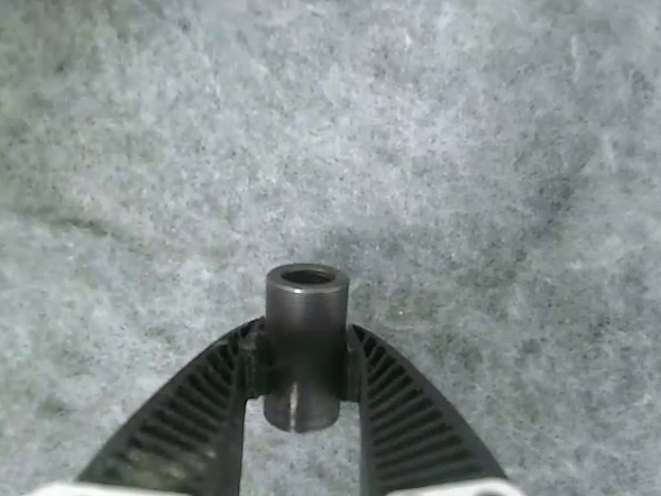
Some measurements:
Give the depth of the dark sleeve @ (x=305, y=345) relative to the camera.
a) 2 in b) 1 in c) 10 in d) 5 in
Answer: d) 5 in
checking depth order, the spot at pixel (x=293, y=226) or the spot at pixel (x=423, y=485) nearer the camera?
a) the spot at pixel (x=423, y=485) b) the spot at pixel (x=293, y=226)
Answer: a) the spot at pixel (x=423, y=485)
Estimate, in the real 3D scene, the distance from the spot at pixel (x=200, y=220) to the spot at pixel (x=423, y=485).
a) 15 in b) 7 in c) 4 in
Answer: c) 4 in
